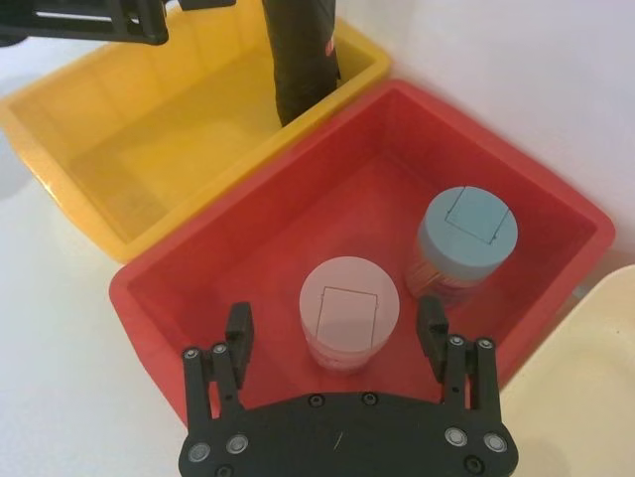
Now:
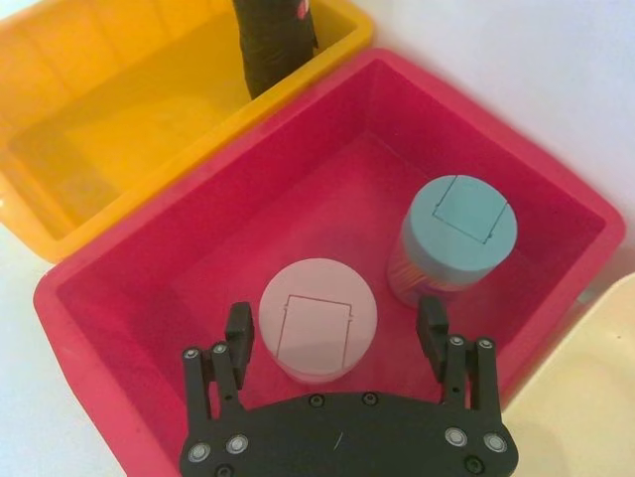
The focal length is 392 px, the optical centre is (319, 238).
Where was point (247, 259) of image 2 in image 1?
[280, 264]
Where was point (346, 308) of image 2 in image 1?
[373, 298]
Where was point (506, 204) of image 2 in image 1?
[508, 210]
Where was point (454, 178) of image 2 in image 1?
[463, 189]
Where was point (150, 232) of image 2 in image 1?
[201, 237]
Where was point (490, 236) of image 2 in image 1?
[495, 237]
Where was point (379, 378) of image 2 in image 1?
[399, 368]
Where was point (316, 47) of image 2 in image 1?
[339, 78]
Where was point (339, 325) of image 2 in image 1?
[368, 311]
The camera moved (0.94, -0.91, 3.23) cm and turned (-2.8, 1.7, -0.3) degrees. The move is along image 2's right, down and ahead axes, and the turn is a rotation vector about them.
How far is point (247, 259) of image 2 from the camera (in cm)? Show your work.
Same point in image 1: (280, 264)
Lens distortion: small
Corrected for the turn = (280, 264) rotated by (2.8, -1.7, 0.3) degrees = (268, 245)
Disparity in x = 268 - 247 = 21 px
Pixels from centre = 268 - 319 = -51 px
Depth = (focal length * move right - pixels from centre * move ahead) / disparity = (392 * 0.94 - (-51) * 3.23) / 21 = (368.48 - (-164.73)) / 21 = 533.21 / 21 = 25.4 cm
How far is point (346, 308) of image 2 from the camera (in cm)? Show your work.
Same point in image 1: (373, 298)
Lens distortion: small
Corrected for the turn = (373, 298) rotated by (2.8, -1.7, 0.3) degrees = (361, 279)
Disparity in y = 279 - 308 = -29 px
Pixels from centre = 279 - 238 = 41 px
Depth = (focal length * move down - pixels from centre * move ahead) / disparity = (392 * (-0.91) - 41 * 3.23) / (-29) = (-356.72 - 132.43) / (-29) = -489.15 / (-29) = 16.9 cm
